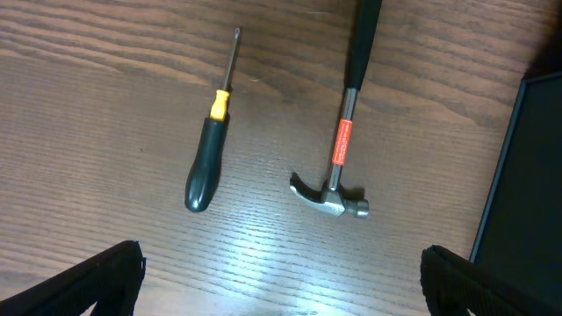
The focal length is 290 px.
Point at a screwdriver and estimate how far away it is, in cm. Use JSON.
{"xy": [211, 144], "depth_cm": 22.5}
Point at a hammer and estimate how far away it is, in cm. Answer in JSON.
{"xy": [338, 167], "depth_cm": 22.7}
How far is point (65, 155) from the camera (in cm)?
24.5
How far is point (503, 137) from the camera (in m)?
0.234
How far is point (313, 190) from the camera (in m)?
0.242
